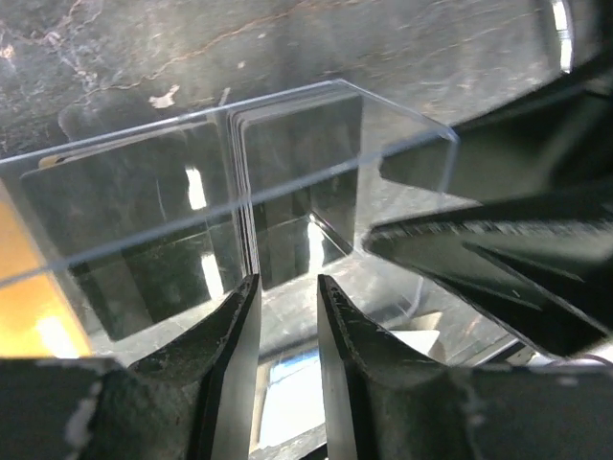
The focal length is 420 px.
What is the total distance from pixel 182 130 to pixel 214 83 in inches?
0.82

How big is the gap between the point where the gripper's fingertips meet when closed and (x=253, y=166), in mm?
56

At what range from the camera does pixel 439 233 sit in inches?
5.32

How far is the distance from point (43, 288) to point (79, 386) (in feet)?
0.494

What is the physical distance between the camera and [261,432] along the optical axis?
31.7cm

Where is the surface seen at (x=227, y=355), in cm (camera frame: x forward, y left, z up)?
(7.9, 1.5, -2.4)

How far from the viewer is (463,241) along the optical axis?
0.135m

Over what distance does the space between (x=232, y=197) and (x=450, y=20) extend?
0.427ft

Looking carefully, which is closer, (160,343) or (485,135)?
(485,135)

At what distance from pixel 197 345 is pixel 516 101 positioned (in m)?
0.141

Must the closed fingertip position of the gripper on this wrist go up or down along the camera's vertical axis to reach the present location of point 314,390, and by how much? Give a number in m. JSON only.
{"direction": "down", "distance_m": 0.106}

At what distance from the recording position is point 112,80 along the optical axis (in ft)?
0.434

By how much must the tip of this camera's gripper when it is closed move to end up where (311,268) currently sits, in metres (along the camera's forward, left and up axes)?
(0.090, -0.009, -0.003)

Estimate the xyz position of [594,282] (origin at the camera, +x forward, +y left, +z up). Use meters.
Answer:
(0.132, -0.090, -0.016)

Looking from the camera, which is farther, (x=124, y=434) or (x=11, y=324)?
(x=11, y=324)

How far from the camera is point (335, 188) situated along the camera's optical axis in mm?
215

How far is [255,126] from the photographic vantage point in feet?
0.551

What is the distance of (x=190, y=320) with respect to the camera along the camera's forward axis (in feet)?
0.683

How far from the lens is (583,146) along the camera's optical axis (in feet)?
0.498

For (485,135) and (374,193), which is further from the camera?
(374,193)

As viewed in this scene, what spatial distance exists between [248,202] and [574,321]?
0.131 metres

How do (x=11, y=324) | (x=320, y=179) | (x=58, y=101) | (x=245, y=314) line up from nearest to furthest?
(x=245, y=314)
(x=58, y=101)
(x=11, y=324)
(x=320, y=179)

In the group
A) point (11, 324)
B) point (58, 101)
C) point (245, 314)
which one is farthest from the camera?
point (11, 324)

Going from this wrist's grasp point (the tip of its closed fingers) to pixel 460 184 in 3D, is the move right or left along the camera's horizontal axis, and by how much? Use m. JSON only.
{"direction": "right", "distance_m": 0.072}

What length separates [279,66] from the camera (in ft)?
0.527

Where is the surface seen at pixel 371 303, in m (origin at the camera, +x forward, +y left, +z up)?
(0.296, -0.046, -0.052)

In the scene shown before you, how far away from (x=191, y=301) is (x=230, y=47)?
118 millimetres
